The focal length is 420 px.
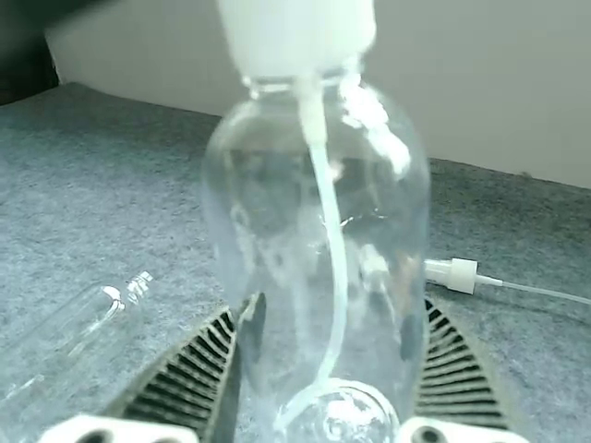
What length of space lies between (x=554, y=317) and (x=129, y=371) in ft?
0.900

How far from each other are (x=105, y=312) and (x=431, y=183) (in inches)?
12.59

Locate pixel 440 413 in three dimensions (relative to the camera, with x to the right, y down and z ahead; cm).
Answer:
(2.7, 3.8, 8.4)

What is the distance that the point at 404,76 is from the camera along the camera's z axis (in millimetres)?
440

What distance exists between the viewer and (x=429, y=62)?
42.1 cm

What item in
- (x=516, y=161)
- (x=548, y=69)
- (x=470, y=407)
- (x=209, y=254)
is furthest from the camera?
(x=516, y=161)

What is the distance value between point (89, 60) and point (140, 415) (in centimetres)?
68.9

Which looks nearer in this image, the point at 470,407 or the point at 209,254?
the point at 470,407

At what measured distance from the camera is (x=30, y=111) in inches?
24.52

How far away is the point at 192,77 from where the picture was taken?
1.844 feet

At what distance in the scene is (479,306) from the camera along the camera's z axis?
0.952 ft

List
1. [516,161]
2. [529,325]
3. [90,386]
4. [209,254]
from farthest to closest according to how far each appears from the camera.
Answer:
[516,161], [209,254], [529,325], [90,386]

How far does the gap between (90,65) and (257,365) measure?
67.5 centimetres

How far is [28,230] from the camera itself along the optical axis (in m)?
0.368

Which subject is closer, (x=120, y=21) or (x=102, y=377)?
(x=102, y=377)

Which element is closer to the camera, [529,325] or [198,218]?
[529,325]

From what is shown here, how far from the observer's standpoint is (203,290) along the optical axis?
30.4 cm

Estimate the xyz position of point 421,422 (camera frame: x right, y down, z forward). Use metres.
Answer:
(0.020, 0.035, 0.072)

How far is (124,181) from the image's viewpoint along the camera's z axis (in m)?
0.444

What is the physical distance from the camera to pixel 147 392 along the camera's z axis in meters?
0.085

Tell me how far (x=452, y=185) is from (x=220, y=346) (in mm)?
373

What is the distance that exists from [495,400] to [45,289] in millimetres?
320

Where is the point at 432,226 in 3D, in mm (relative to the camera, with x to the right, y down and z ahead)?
(112, 4, 369)
